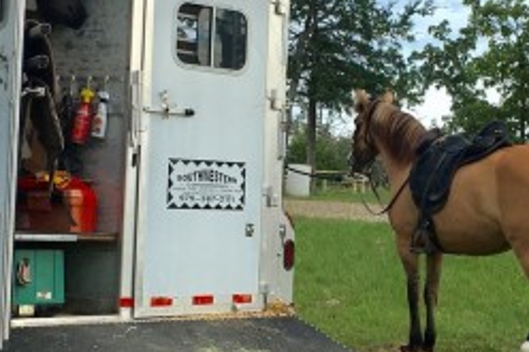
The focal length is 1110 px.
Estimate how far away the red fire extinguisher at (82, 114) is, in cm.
700.8
